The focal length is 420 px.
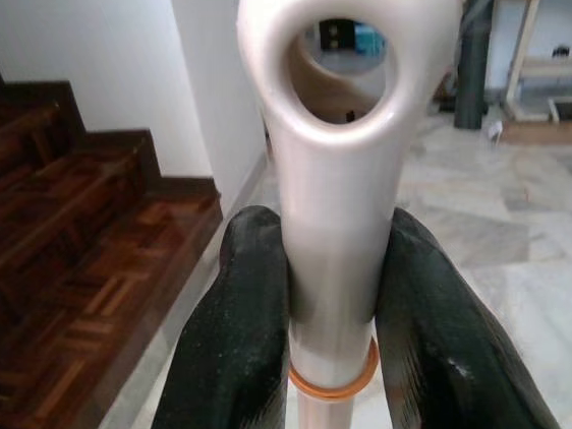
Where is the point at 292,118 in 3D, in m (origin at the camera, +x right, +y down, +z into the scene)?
(0.001, -0.014, 0.060)

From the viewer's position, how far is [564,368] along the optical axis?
0.88m

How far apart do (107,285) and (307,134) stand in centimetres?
107.1

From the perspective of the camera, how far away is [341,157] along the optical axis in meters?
0.06

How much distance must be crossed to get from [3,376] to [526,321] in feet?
3.80

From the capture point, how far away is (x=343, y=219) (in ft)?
0.22

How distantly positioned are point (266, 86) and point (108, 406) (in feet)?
3.10

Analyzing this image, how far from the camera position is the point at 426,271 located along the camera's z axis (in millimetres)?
75

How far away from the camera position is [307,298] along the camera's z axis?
0.08 meters

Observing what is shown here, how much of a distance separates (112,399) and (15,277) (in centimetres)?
34.7

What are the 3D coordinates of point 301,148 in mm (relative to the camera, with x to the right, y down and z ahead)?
(2, -10, 62)

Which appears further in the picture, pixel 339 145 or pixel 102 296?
pixel 102 296

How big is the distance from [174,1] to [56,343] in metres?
0.85

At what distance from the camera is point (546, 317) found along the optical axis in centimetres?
98.8

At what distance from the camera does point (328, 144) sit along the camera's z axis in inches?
2.36

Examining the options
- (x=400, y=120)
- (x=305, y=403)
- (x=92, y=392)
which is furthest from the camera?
(x=92, y=392)

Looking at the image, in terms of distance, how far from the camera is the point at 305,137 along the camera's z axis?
0.06m

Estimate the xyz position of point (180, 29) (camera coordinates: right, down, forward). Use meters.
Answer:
(-0.274, -0.483, 1.083)

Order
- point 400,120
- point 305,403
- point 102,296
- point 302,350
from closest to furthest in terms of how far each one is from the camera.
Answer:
1. point 400,120
2. point 302,350
3. point 305,403
4. point 102,296

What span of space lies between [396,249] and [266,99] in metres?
0.04

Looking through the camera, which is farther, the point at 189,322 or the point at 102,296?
the point at 102,296

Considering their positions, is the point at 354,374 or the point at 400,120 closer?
the point at 400,120

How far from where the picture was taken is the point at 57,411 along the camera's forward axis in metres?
0.79
